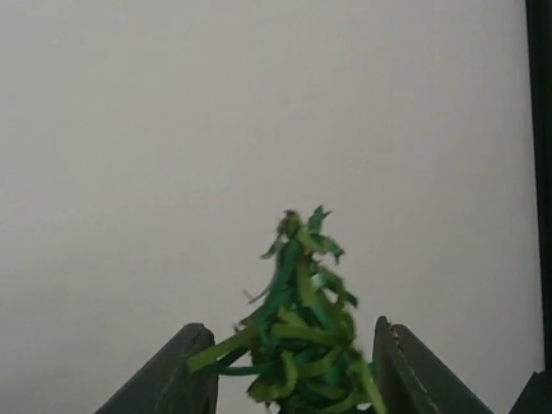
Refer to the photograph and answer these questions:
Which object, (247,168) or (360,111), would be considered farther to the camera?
(360,111)

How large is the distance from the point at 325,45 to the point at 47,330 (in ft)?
0.80

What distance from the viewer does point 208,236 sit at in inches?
11.45

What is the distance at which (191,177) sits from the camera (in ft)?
0.91

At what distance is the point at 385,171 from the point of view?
0.41 meters

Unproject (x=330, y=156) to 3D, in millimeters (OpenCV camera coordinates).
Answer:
(40, -37, 359)

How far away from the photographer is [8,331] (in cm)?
22.2

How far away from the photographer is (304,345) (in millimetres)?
89

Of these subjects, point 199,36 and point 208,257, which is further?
point 208,257

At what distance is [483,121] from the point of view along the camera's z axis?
540 mm

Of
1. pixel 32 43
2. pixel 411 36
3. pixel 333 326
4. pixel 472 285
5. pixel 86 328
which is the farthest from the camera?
pixel 472 285

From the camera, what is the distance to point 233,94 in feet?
0.95

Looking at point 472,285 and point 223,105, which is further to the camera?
point 472,285

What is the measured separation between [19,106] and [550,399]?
0.75 m

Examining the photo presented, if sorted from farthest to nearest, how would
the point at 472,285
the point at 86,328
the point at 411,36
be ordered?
the point at 472,285 → the point at 411,36 → the point at 86,328

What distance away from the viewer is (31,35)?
209mm

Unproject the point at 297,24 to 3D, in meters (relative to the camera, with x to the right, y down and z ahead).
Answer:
(0.014, -0.119, 0.318)

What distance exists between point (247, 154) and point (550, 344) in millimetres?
676

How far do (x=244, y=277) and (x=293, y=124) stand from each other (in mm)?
104

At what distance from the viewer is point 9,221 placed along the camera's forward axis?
215 mm

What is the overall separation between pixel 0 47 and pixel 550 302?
2.535 feet

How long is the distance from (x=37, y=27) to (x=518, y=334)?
68.3 cm

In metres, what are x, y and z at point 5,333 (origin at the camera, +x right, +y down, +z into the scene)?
(-0.116, 0.054, 0.221)
